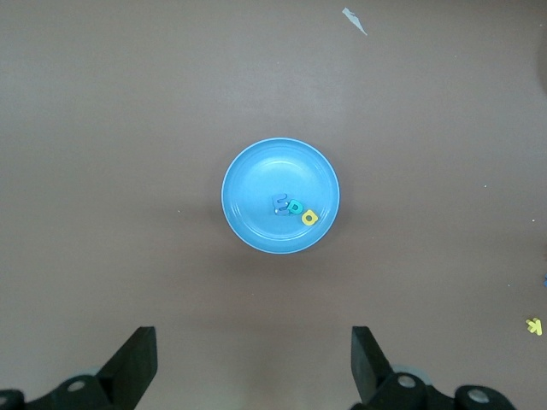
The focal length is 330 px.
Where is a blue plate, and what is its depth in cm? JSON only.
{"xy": [274, 168], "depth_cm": 56.2}
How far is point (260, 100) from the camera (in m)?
0.55
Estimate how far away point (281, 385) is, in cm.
65.0
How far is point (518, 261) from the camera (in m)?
0.60
